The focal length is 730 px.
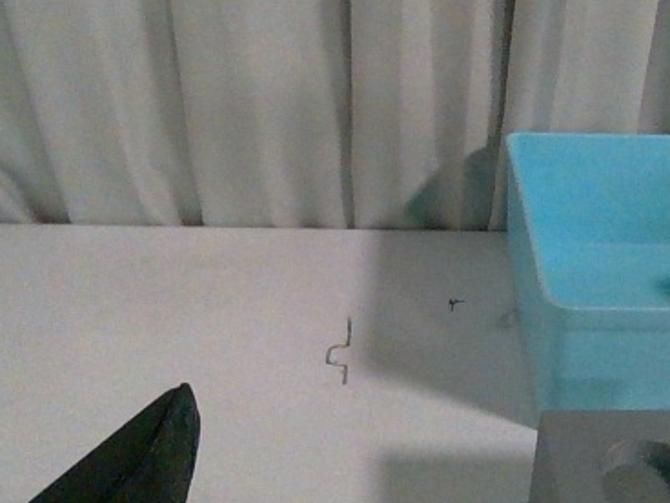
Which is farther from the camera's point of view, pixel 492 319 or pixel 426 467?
pixel 492 319

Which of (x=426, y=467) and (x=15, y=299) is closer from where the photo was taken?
(x=426, y=467)

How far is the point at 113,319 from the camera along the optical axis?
1.838 feet

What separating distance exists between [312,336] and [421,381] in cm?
9.1

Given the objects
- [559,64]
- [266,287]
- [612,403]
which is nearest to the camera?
[612,403]

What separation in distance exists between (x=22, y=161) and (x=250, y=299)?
0.24m

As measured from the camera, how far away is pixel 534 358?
17.53 inches

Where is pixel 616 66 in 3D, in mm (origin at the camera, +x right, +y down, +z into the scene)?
(213, -140, 528)

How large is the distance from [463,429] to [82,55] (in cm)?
39.2

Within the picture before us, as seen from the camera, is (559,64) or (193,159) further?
(193,159)

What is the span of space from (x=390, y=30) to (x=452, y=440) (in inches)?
11.57

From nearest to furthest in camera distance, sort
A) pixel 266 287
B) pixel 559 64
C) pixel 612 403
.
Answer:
pixel 612 403, pixel 559 64, pixel 266 287

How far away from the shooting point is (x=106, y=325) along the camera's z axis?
0.55m

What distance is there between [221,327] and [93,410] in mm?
105

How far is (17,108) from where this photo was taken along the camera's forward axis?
0.62 m

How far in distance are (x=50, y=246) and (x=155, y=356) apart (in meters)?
0.19

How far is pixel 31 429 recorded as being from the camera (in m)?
0.47

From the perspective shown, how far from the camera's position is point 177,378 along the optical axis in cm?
50.3

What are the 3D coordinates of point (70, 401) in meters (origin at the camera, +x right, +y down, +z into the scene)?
(-0.170, 0.097, 0.490)

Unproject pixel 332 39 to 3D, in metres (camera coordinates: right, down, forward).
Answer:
(-0.001, -0.161, 0.551)

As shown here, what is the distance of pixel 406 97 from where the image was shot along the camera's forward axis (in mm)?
564

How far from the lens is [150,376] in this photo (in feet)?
1.66

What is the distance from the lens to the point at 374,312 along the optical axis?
54.7 centimetres
